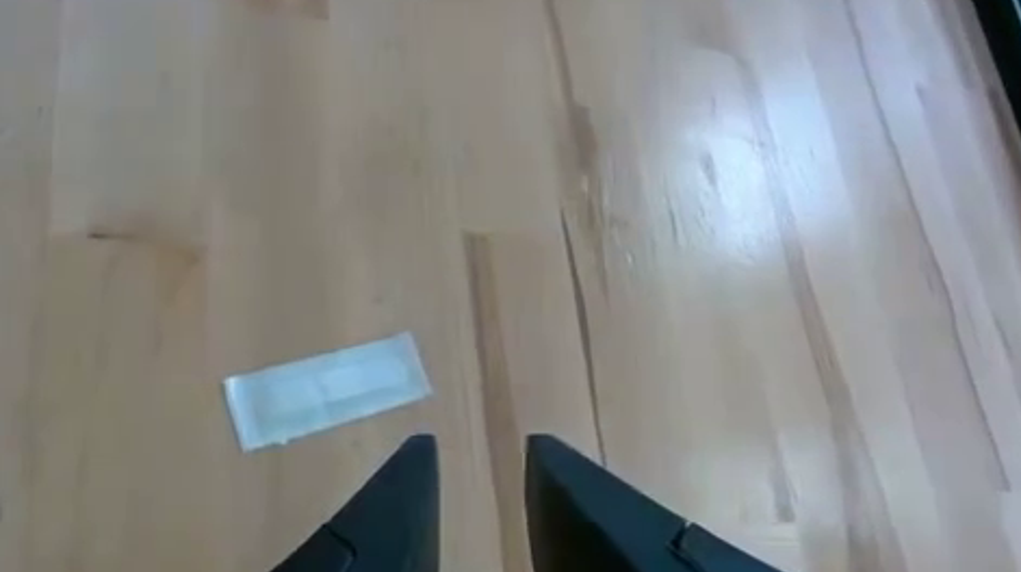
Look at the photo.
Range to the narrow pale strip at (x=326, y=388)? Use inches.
The z-distance from the camera to the narrow pale strip at (x=326, y=388) is 8 inches.

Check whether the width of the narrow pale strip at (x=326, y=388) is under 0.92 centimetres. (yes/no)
No.

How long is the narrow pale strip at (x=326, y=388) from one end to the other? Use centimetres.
From one end to the other, the narrow pale strip at (x=326, y=388) is roughly 6 centimetres.

